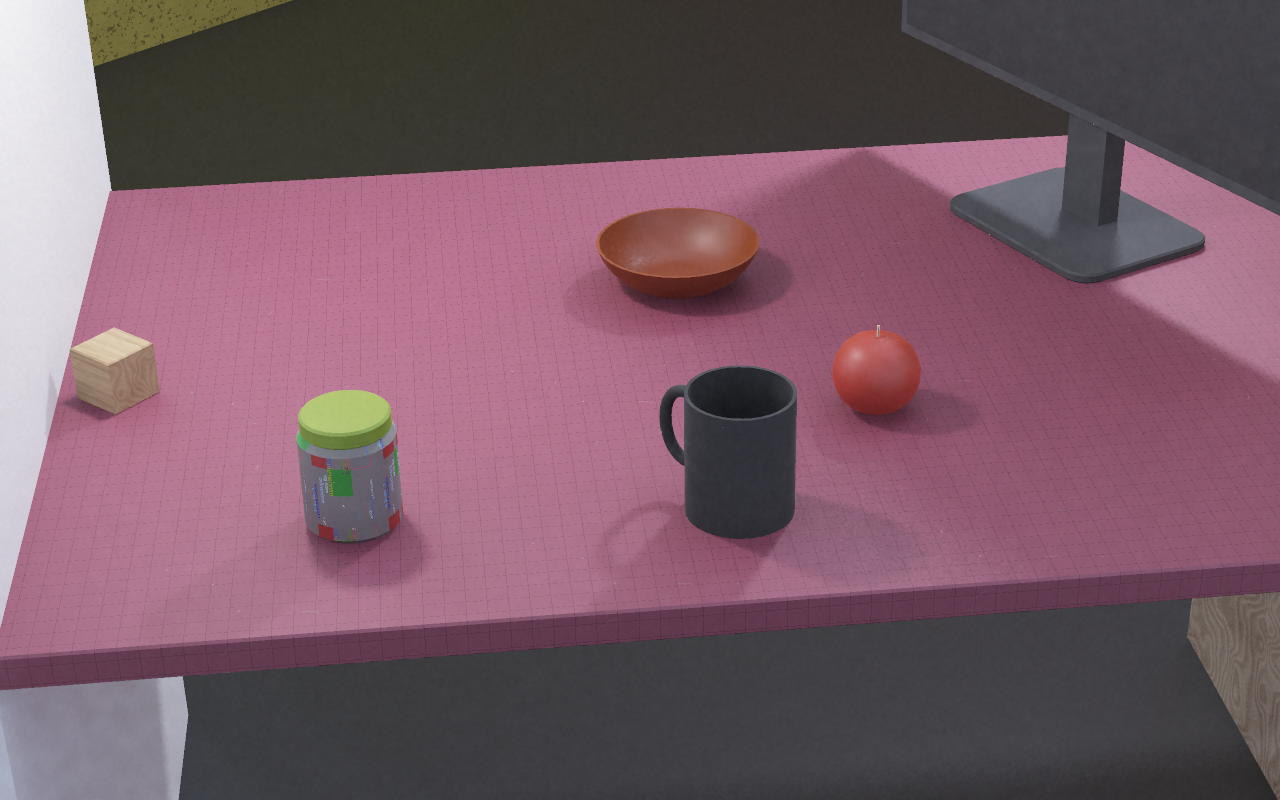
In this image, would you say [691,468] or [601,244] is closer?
[691,468]

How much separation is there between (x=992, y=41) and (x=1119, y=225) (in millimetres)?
230

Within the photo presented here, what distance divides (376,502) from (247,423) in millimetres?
234

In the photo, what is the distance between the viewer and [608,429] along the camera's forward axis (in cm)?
186.7

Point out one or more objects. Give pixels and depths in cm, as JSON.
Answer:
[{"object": "bowl", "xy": [677, 250], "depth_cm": 214.8}, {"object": "mug", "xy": [736, 453], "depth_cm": 167.8}]

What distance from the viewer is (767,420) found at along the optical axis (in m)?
1.668

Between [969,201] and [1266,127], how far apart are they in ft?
1.239

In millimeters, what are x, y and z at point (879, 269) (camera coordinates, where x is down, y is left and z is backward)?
(-126, -231, -2126)

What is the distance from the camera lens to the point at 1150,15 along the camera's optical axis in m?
2.018

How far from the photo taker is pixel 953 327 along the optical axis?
2018mm

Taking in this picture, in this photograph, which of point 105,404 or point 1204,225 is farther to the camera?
point 1204,225

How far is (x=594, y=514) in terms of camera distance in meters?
1.750

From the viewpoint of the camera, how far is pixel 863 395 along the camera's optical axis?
6.059 feet

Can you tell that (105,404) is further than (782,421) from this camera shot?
Yes

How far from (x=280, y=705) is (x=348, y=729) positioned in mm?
101

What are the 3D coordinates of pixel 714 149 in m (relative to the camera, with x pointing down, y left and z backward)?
(-0.474, -0.141, -4.168)

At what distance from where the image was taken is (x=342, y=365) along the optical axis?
1.974 meters

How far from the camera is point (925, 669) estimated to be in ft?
8.949
